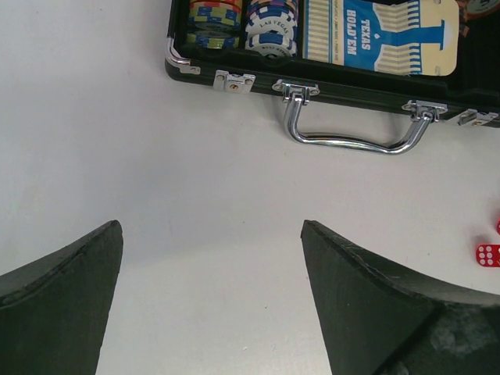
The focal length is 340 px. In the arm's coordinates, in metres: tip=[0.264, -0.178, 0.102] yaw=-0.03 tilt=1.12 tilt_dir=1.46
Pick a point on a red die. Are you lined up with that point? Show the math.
Red die: at (495, 255)
Spot straight below the gripper: (193, 244)
Gap right in the picture ≈ 0.235 m
Gap up in the picture ≈ -0.009 m
Picture right, in the arm's axes = (cos(yaw), sin(yaw)) = (cos(-0.03), sin(-0.03)) = (1.000, -0.030)
Picture up, in the arm's axes = (-sin(yaw), cos(yaw)) = (0.030, 1.000)
Move = gap right · picture right + gap up · picture up = 0.235 · (1.000, -0.030) + (-0.009) · (0.030, 1.000) = (0.235, -0.016) m
Goal = tip + move = (0.264, -0.178) + (0.235, -0.016) = (0.499, -0.194) m
Distance to move = √(0.235² + (-0.016)²) = 0.236 m
Lined up (within 0.02 m)? 0.236 ≥ 0.02, so no
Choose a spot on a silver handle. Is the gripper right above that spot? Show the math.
Silver handle: at (426, 111)
Spot straight below the gripper: (193, 244)
Gap right in the picture ≈ 0.174 m
Gap up in the picture ≈ 0.098 m
Picture right, in the arm's axes = (cos(yaw), sin(yaw)) = (cos(-0.03), sin(-0.03)) = (1.000, -0.030)
Picture up, in the arm's axes = (-sin(yaw), cos(yaw)) = (0.030, 1.000)
Move = gap right · picture right + gap up · picture up = 0.174 · (1.000, -0.030) + 0.098 · (0.030, 1.000) = (0.177, 0.093) m
Goal = tip + move = (0.264, -0.178) + (0.177, 0.093) = (0.441, -0.085) m
Distance to move = √(0.177² + 0.093²) = 0.200 m
Lined up (within 0.02 m)? 0.200 ≥ 0.02, so no
